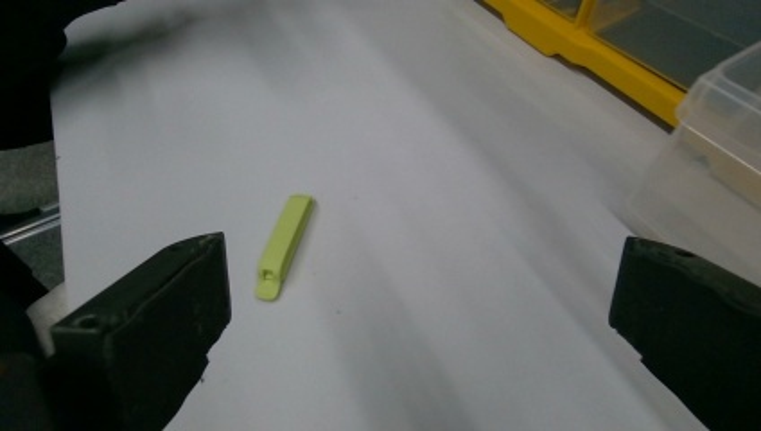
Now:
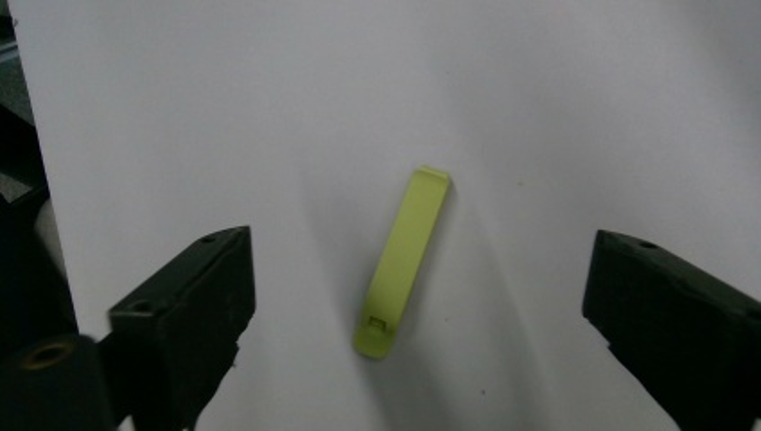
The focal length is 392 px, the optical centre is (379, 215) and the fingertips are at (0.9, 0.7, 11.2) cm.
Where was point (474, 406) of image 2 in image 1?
[334, 322]
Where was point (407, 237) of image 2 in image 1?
[284, 226]
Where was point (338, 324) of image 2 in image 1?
[245, 287]
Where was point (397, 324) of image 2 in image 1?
[280, 274]
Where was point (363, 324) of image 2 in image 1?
[258, 277]
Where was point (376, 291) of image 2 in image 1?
[265, 258]
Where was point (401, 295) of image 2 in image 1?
[280, 256]
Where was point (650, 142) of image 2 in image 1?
[426, 167]
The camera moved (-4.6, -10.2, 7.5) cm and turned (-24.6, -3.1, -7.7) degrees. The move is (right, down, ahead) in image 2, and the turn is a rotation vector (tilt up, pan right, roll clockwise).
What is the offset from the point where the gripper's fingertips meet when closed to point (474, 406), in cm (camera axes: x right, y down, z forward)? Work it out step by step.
Match in image 1: (334, 322)
Lens distortion: small
Corrected for the turn = (334, 322) rotated by (24.6, 3.1, 7.7) degrees = (354, 146)
Disparity in y = 146 - 406 = -260 px
Pixels from centre = 146 - 215 = -69 px
Depth = (focal length * move down - pixels from centre * move ahead) / disparity = (392 * (-10.2) - (-69) * 7.5) / (-260) = (-3998.4 - (-517.5)) / (-260) = -3480.9 / (-260) = 13.4 cm
Right of the camera = (x - centre x) * depth / focal length = (474 - 379) * 13.4 / 392 = 3.2 cm
Down from the camera = (y - centre y) * depth / focal length = (406 - 215) * 13.4 / 392 = 6.5 cm
From the fingertips = (right, down, depth) - fingertips = (3.2, 6.5, 13.4) - (0.9, 0.7, 11.2) = (2.3, 5.8, 2.2) cm
Between the fingers? no
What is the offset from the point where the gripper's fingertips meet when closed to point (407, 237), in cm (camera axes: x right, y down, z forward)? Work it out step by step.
Match in image 1: (284, 226)
Lens distortion: small
Corrected for the turn = (284, 226) rotated by (24.6, 3.1, 7.7) degrees = (310, 37)
Disparity in y = 37 - 237 = -200 px
Pixels from centre = 37 - 215 = -178 px
Depth = (focal length * move down - pixels from centre * move ahead) / disparity = (392 * (-10.2) - (-178) * 7.5) / (-200) = (-3998.4 - (-1335)) / (-200) = -2663.4 / (-200) = 13.3 cm
Right of the camera = (x - centre x) * depth / focal length = (407 - 379) * 13.3 / 392 = 1.0 cm
Down from the camera = (y - centre y) * depth / focal length = (237 - 215) * 13.3 / 392 = 0.7 cm
From the fingertips = (right, down, depth) - fingertips = (1.0, 0.7, 13.3) - (0.9, 0.7, 11.2) = (0.1, 0.0, 2.1) cm
Between the fingers? no
